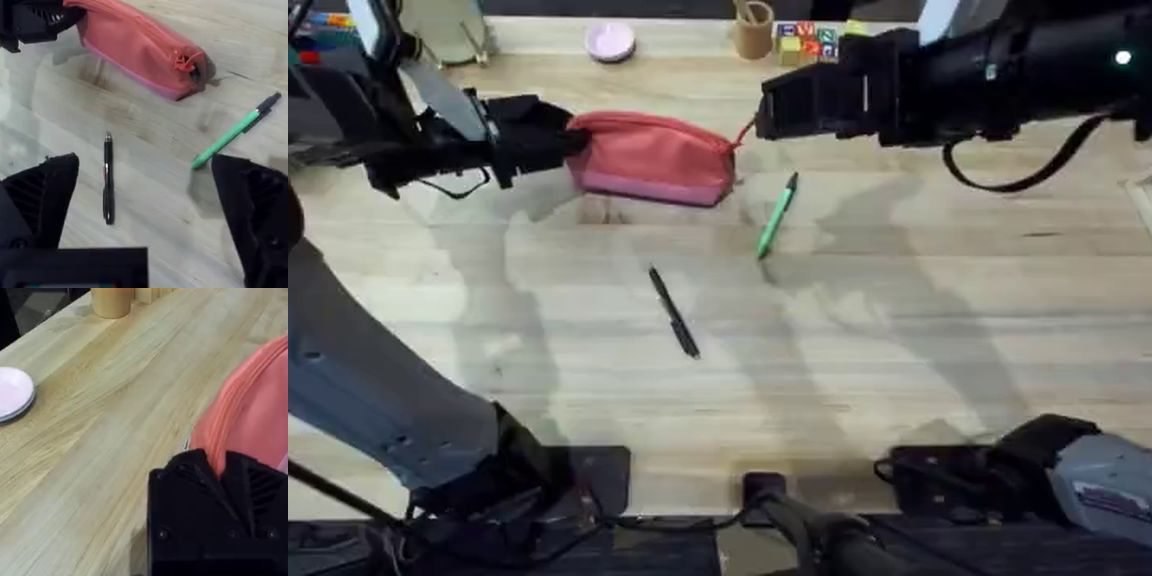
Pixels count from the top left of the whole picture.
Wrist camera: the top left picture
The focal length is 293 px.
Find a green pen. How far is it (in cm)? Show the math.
Location: (235, 131)
Edge pixels: (191, 168), (281, 95)
Size in the image = sqrt((281 - 191)^2 + (168 - 95)^2) = 116 px
Real size ≈ 14.6 cm
Distance = focal length * real size / size in the image = 293 * 14.6 / 116 = 36.9 cm
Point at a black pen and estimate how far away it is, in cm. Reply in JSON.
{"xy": [109, 178], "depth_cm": 45.8}
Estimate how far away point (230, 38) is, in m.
0.396
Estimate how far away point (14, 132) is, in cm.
56.0
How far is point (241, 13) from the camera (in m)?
0.392
